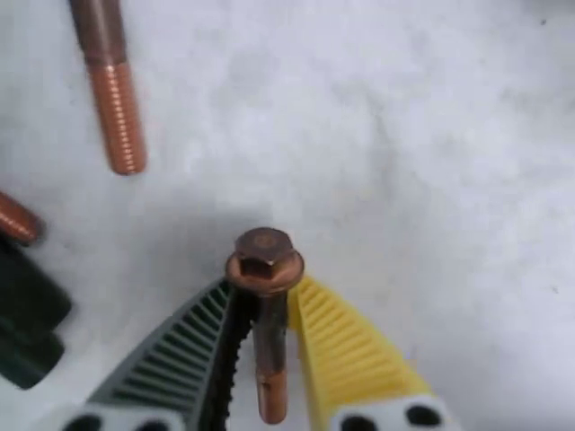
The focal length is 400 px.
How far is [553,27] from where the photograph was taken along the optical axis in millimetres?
97

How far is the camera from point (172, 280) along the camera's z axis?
5.27 inches

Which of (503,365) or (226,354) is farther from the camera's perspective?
(503,365)

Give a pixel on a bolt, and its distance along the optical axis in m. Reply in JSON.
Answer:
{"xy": [266, 260], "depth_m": 0.104}

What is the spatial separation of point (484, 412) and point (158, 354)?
5.34 inches

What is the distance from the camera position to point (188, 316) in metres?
0.106

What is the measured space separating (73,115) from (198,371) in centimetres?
7.4

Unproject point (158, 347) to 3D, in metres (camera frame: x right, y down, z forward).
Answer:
(-0.030, 0.031, 0.095)

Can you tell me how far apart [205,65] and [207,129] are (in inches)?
0.65

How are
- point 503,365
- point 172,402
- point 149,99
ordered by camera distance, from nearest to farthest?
point 172,402
point 149,99
point 503,365

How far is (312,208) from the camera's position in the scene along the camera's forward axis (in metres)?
0.121

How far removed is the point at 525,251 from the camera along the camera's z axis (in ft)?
0.419

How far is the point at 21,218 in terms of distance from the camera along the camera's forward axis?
0.116 metres

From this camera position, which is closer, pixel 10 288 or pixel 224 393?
pixel 224 393

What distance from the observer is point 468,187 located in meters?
0.117

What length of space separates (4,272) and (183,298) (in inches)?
2.04

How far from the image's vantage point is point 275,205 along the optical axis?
0.121 m

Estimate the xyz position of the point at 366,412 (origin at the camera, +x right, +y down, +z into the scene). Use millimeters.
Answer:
(14, 37, 76)
